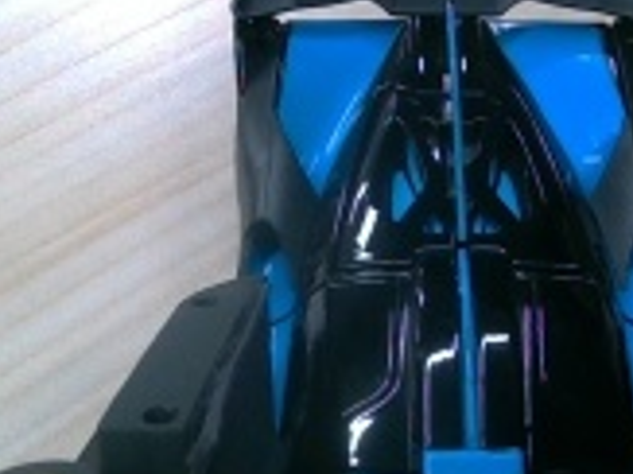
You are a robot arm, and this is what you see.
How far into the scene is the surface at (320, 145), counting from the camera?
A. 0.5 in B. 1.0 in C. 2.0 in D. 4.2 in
D

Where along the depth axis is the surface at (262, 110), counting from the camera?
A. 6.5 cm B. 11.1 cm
B

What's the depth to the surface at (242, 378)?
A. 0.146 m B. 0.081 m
B

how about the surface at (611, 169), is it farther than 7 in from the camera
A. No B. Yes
A

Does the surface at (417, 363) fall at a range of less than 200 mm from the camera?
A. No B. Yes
B

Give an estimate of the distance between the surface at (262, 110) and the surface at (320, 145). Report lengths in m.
0.010 m

